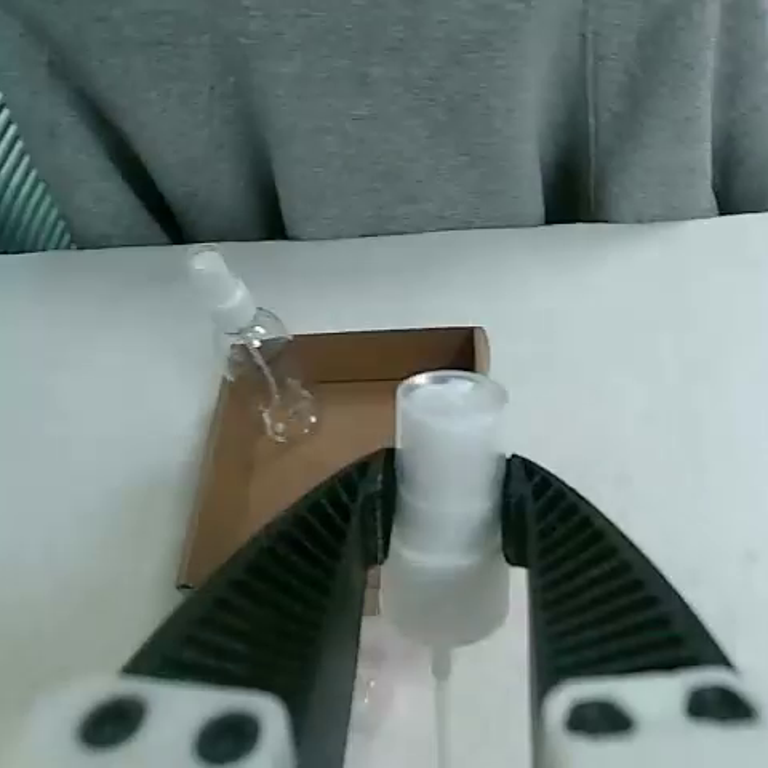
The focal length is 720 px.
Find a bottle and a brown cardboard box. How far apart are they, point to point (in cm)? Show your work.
Bottle: at (256, 340), depth ≈ 38.7 cm
Brown cardboard box: at (253, 479), depth ≈ 43.8 cm
Gap across the image ≈ 8.3 cm
Depth gap = 43.8 - 38.7 = 5.1 cm
Total distance = sqrt(gap across the image^2 + depth gap^2) = sqrt(8.3^2 + 5.1^2) = 9.7 cm
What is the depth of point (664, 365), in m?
0.455
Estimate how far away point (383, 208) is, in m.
0.526
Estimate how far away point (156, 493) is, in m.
0.444
